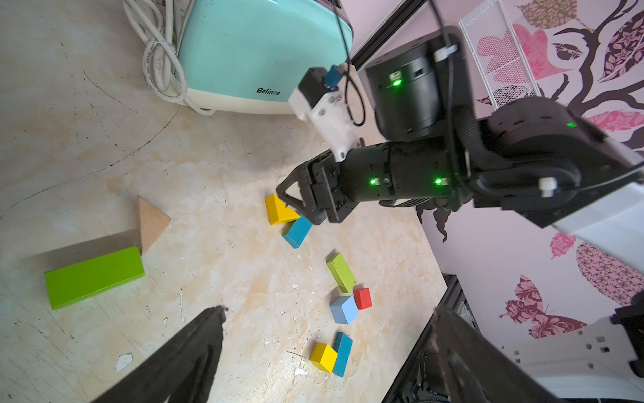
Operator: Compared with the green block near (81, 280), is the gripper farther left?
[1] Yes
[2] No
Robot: [2]
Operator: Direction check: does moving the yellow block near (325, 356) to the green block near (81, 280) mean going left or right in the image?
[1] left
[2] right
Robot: [1]
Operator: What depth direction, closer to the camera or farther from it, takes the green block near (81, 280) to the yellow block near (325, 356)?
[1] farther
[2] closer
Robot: [1]
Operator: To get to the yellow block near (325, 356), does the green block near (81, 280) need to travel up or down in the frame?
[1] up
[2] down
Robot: [2]
